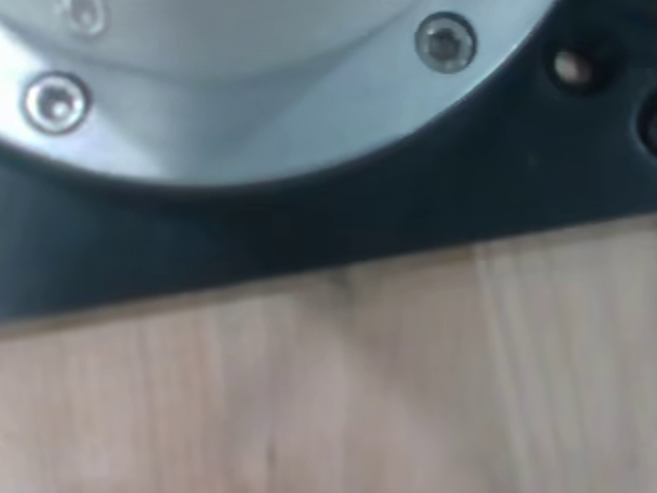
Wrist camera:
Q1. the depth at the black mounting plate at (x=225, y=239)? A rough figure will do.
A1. Somewhere near 16 centimetres.

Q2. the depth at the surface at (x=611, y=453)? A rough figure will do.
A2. Somewhere near 18 centimetres.

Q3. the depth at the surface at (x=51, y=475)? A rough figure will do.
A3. Somewhere near 18 centimetres.

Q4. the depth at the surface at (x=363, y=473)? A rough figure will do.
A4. Somewhere near 18 centimetres.

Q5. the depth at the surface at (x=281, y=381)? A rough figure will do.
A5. Somewhere near 18 centimetres.

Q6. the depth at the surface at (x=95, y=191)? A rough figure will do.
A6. Somewhere near 17 centimetres.

